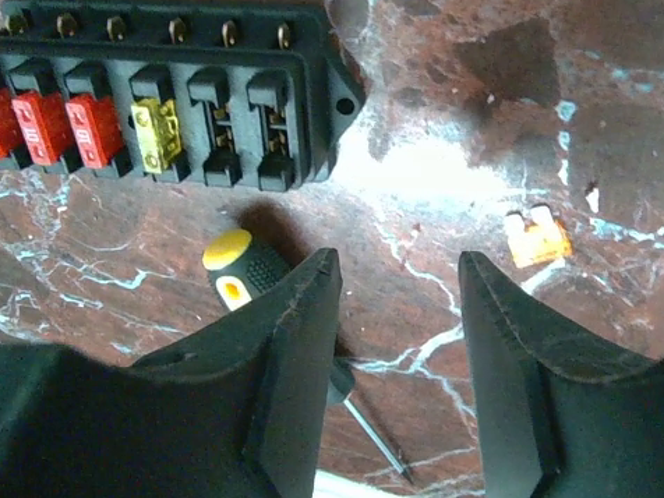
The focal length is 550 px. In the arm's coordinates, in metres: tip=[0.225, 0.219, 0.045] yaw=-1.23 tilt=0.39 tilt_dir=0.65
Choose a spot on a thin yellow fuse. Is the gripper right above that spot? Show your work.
Thin yellow fuse: at (155, 119)
Where the gripper would land: (398, 198)
Gap right in the picture: about -0.055 m
Gap up in the picture: about 0.039 m
Picture right, in the arm's axes = (cos(yaw), sin(yaw)) = (cos(-1.23), sin(-1.23)) = (0.334, -0.942)
Picture up, in the arm's axes = (-sin(yaw), cos(yaw)) = (0.942, 0.334)
Move = gap right * picture right + gap up * picture up = -0.055 * (0.334, -0.942) + 0.039 * (0.942, 0.334) = (0.018, 0.065) m
New position = tip + move = (0.225, 0.219) + (0.018, 0.065) = (0.243, 0.284) m
Distance to move = sqrt(0.018^2 + 0.065^2) = 0.067 m
Lined up (within 0.02 m)? 0.067 >= 0.02, so no
